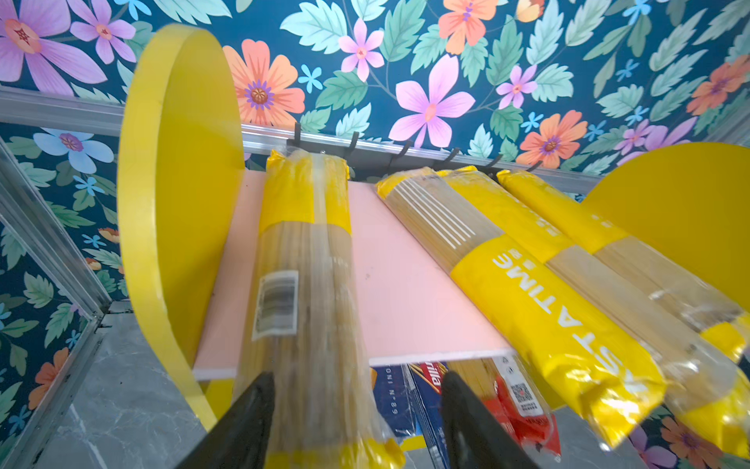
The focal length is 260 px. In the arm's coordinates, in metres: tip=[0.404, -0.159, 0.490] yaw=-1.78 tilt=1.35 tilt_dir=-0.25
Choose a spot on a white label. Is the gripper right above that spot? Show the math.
White label: pixel (274, 306)
Spot straight below the gripper: (339, 427)
Gap right in the picture ≈ -0.040 m
Gap up in the picture ≈ 0.051 m
Picture right, in the arm's axes = (cos(yaw), sin(yaw)) = (cos(-1.78), sin(-1.78)) = (-0.208, -0.978)
Picture up, in the arm's axes = (-sin(yaw), cos(yaw)) = (0.978, -0.208)
Move = gap right × picture right + gap up × picture up = -0.040 × (-0.208, -0.978) + 0.051 × (0.978, -0.208) = (0.058, 0.029) m
New position = tip + move = (0.404, -0.159) + (0.058, 0.029) = (0.462, -0.130) m
Distance to move = √(0.058² + 0.029²) = 0.065 m
Lined up (within 0.02 m)? 0.065 ≥ 0.02, so no
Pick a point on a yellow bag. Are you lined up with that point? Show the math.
Yellow bag: pixel (590, 360)
Spot straight below the gripper: (339, 427)
Gap right in the picture ≈ 0.161 m
Gap up in the picture ≈ 0.041 m
Picture right, in the arm's axes = (cos(yaw), sin(yaw)) = (cos(-1.78), sin(-1.78)) = (-0.208, -0.978)
Picture up, in the arm's axes = (-sin(yaw), cos(yaw)) = (0.978, -0.208)
Move = gap right × picture right + gap up × picture up = 0.161 × (-0.208, -0.978) + 0.041 × (0.978, -0.208) = (0.007, -0.166) m
New position = tip + move = (0.404, -0.159) + (0.007, -0.166) = (0.411, -0.325) m
Distance to move = √(0.007² + (-0.166)²) = 0.166 m
Lined up (within 0.02 m)? 0.166 ≥ 0.02, so no
